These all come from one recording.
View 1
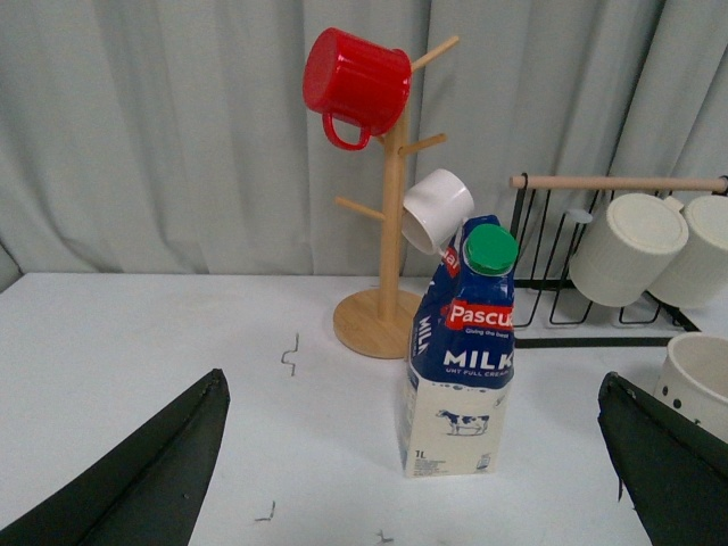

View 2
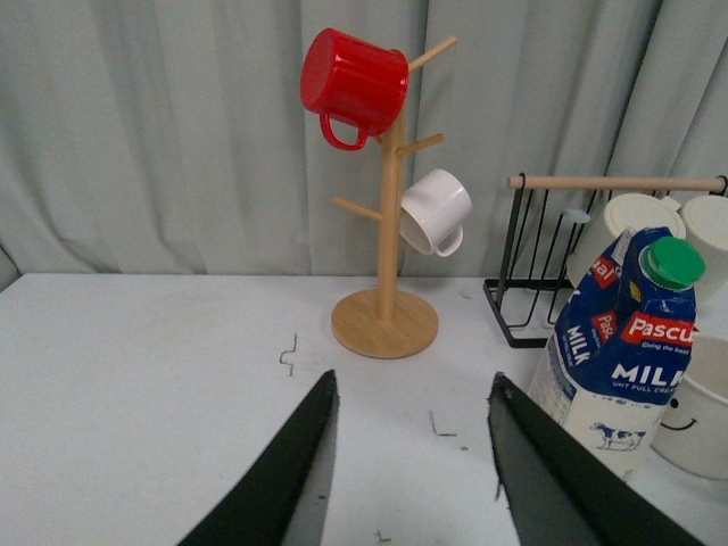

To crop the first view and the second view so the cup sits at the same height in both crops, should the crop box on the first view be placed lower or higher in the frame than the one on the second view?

higher

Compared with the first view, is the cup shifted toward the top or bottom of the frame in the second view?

bottom

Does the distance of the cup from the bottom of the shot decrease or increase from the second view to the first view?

increase

